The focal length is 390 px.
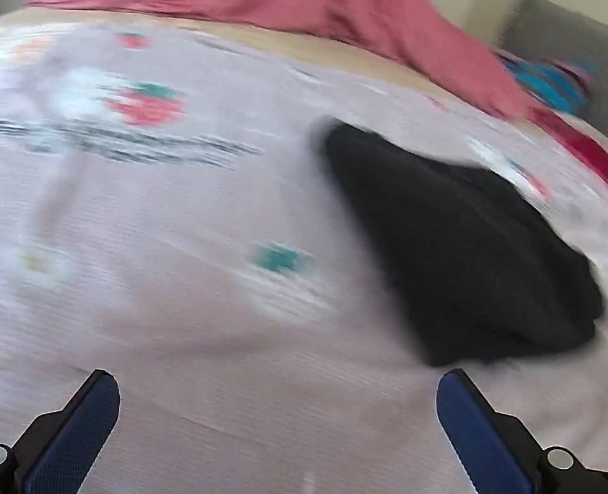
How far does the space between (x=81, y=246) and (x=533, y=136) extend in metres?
1.089

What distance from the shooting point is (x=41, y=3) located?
87.6 cm

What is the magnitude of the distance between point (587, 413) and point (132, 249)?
13.13 inches

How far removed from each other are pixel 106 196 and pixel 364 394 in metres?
0.213

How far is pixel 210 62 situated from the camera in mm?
537

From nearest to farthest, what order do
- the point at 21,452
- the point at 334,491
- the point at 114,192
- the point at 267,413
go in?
the point at 21,452 < the point at 334,491 < the point at 267,413 < the point at 114,192

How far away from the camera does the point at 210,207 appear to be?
0.278m

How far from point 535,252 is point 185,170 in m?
0.284

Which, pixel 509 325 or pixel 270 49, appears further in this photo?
pixel 270 49

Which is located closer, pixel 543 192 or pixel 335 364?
pixel 335 364

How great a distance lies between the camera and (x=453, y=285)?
9.18 inches

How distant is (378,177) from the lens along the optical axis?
0.969 ft

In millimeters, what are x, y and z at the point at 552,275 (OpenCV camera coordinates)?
(184, 18, 248)

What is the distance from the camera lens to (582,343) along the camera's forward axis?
9.62 inches

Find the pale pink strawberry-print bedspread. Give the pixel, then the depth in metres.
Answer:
(149, 257), 0.222 metres

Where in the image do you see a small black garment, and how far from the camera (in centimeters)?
[461, 251], 24.4 centimeters

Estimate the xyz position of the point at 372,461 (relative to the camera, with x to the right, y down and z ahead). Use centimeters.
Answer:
(3.3, 9.7, 15.8)

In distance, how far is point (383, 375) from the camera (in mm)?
199

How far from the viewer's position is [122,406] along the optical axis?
14.5cm
